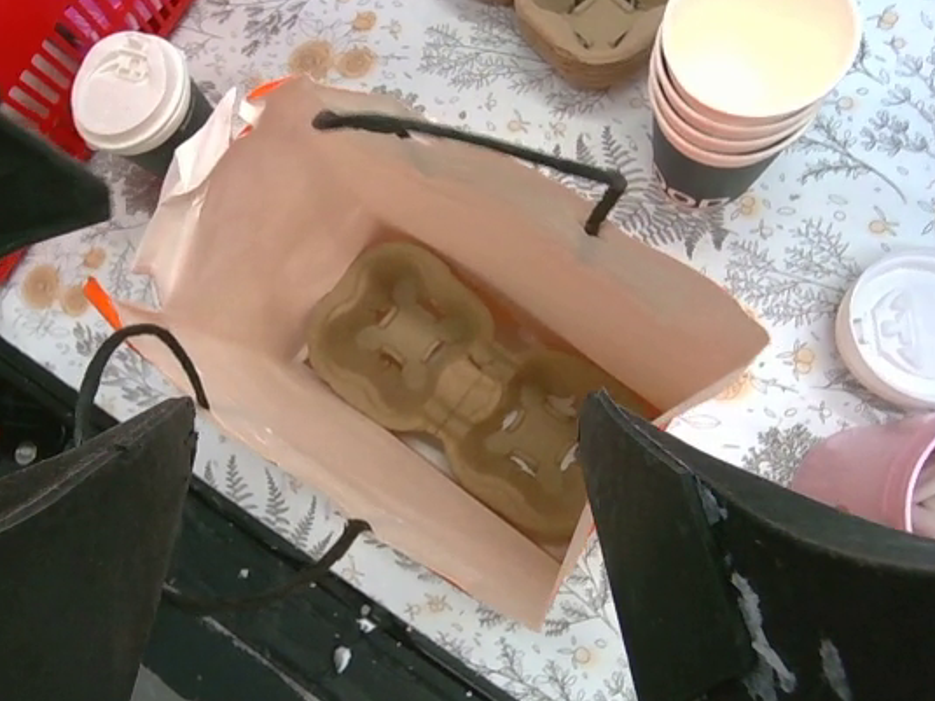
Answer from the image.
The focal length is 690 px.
I need to move sideways to line up with the bag at x=264, y=215, and the move is 6.1 centimeters to the left.
The horizontal offset in the image from the tool tip to the white lid at x=893, y=315 is 29.7 centimeters to the right.
Looking through the camera, the bag at x=264, y=215 is about 33.0 centimeters away.
